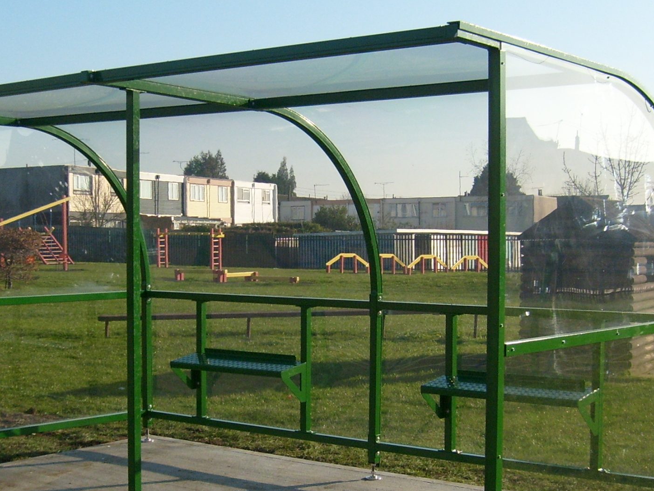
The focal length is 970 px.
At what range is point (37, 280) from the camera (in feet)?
24.6

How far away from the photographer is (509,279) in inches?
174

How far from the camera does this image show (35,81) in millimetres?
5347

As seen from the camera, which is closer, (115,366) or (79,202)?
(79,202)

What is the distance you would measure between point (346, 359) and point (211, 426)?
1539mm

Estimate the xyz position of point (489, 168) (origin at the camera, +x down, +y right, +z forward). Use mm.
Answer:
(-320, 678, 4138)

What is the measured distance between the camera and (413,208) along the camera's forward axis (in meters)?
6.60

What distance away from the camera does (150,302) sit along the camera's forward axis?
7.64 meters

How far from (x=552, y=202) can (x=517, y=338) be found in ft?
2.75

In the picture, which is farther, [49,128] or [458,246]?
[49,128]

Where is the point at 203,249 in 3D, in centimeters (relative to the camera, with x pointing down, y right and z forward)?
(3, -98, 773)

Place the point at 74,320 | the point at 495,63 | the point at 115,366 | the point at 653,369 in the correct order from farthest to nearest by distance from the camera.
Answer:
the point at 115,366 → the point at 74,320 → the point at 653,369 → the point at 495,63

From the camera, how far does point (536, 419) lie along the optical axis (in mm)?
5187

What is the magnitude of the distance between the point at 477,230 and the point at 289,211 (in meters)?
2.21

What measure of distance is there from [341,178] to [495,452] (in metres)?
3.14

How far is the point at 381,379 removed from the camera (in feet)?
21.5

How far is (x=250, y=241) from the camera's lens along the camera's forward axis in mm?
7901

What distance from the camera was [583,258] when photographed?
198 inches

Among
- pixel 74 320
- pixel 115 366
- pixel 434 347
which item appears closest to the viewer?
pixel 434 347

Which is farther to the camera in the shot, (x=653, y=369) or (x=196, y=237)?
(x=196, y=237)

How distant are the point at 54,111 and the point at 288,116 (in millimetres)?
1770

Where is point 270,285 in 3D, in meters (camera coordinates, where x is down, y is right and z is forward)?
(0.31, -0.44, 7.46)

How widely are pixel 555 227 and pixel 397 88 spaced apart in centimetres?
162
